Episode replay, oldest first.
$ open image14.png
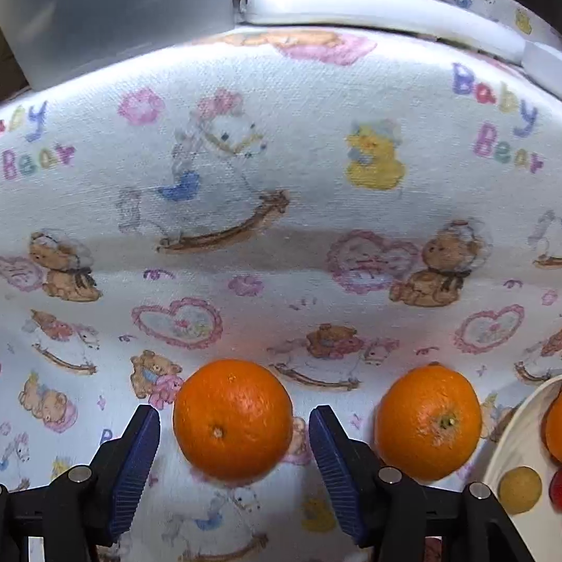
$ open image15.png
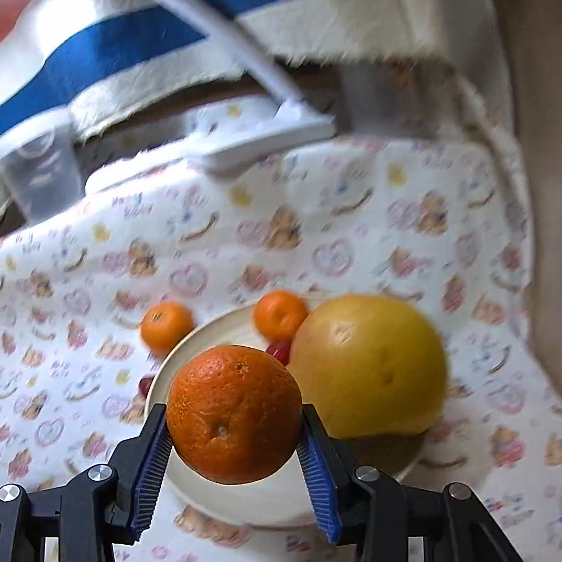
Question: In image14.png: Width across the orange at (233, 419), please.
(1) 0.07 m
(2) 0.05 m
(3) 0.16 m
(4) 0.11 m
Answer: 2

